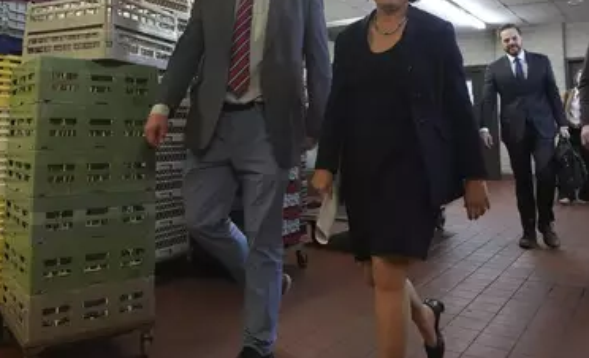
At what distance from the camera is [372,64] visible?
145 cm

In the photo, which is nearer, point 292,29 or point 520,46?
point 292,29

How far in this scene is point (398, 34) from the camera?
1454mm

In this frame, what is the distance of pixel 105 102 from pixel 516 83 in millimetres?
3204

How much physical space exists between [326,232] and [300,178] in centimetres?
208

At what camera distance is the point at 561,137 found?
158 inches

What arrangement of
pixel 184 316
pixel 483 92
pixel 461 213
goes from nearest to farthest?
pixel 184 316, pixel 483 92, pixel 461 213

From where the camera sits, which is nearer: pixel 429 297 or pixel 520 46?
pixel 429 297

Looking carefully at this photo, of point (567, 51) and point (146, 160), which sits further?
point (567, 51)

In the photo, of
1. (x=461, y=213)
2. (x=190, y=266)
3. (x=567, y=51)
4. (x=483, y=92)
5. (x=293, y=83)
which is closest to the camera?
(x=293, y=83)

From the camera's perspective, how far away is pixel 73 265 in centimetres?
190

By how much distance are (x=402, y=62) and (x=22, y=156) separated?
146 cm

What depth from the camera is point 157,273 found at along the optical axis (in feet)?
11.0

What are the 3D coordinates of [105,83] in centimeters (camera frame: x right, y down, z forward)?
(-72, -37, 194)

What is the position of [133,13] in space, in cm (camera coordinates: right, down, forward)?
(-70, -72, 217)

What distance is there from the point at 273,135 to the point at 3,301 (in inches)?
54.0

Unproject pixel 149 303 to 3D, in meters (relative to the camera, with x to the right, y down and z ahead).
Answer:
(-0.56, 0.48, 2.06)

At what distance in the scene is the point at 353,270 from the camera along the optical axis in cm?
337

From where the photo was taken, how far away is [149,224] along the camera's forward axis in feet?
6.74

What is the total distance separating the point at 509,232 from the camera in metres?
4.61

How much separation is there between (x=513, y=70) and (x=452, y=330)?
2.49 metres

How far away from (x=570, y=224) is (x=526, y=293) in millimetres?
2698

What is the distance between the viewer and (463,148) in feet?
4.73
